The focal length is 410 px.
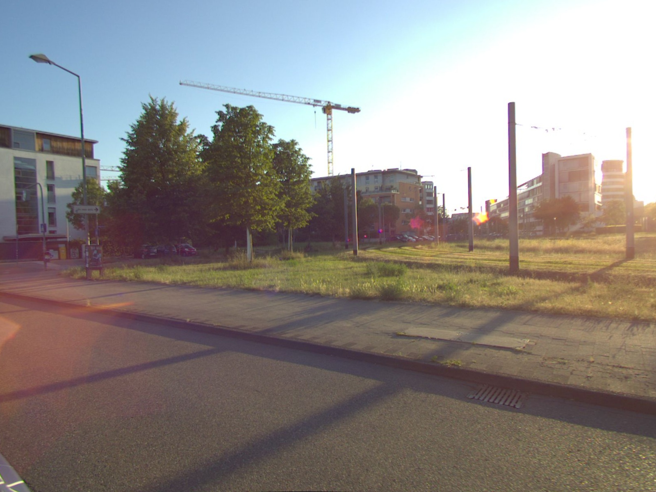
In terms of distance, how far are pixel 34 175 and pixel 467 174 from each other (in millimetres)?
48641

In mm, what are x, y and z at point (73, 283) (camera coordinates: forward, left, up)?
(15783, 10132, -1434)

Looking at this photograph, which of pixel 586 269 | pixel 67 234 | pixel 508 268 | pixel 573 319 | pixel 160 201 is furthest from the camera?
pixel 67 234

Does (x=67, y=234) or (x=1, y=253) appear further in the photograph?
(x=67, y=234)

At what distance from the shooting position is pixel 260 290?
11187 mm

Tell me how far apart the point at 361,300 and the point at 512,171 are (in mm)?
10241

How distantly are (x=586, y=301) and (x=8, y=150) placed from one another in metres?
56.7

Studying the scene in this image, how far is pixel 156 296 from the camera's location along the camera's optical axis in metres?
11.2

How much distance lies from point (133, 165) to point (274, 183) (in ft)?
36.5

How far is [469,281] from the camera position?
43.2 ft

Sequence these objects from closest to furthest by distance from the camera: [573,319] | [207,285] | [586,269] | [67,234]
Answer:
[573,319], [207,285], [586,269], [67,234]

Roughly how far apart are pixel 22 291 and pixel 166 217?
1283cm

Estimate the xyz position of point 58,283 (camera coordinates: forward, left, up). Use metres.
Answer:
(15.62, 10.66, -1.45)

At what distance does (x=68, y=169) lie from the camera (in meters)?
49.9

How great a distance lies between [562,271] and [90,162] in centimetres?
5538

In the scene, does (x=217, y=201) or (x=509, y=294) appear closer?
(x=509, y=294)

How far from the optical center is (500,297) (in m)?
9.11

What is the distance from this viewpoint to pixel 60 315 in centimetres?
904

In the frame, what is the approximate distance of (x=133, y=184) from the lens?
2470 cm

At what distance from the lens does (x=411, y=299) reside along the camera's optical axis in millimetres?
8823

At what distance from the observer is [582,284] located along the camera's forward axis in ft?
40.6

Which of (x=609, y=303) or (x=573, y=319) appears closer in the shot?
(x=573, y=319)

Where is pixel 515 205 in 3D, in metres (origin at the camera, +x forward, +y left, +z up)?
(16.15, -7.20, 1.52)
